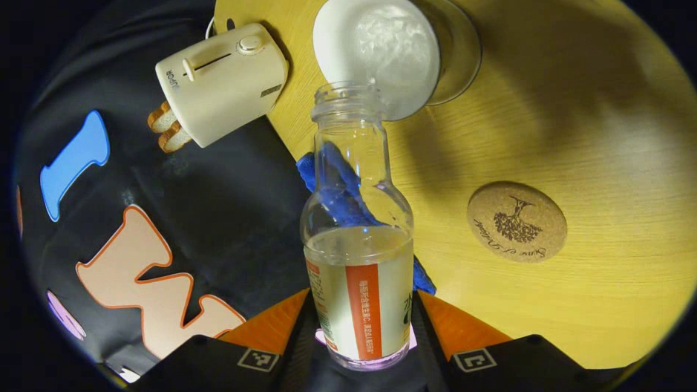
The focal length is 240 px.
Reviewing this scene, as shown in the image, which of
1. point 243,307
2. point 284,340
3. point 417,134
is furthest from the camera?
point 243,307

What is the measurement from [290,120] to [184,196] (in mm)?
277

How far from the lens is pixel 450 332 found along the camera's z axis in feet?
0.27

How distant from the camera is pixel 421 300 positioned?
0.391ft

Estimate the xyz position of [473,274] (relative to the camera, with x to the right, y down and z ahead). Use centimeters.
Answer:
(16.6, 12.1, 27.2)

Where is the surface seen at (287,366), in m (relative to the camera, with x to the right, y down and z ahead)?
(-0.024, 0.071, 0.064)

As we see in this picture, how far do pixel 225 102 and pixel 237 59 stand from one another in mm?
63

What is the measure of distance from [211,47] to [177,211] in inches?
13.95

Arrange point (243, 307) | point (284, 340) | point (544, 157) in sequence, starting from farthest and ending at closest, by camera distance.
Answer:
point (243, 307), point (544, 157), point (284, 340)

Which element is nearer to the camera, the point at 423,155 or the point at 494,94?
the point at 494,94

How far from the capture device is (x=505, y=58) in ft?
0.30

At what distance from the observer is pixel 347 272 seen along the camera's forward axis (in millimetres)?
96

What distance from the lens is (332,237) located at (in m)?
0.10

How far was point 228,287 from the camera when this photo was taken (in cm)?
41.7

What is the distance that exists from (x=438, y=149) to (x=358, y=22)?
0.440 feet

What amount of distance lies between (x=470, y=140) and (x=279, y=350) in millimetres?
191

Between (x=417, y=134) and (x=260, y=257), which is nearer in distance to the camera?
(x=417, y=134)

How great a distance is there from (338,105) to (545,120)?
0.12 meters

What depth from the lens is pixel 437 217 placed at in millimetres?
256

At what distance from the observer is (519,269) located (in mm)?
198

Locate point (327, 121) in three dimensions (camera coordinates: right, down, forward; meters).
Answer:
(-0.010, -0.038, 0.101)

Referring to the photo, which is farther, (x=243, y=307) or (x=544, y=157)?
(x=243, y=307)

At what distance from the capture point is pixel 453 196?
21.3 cm
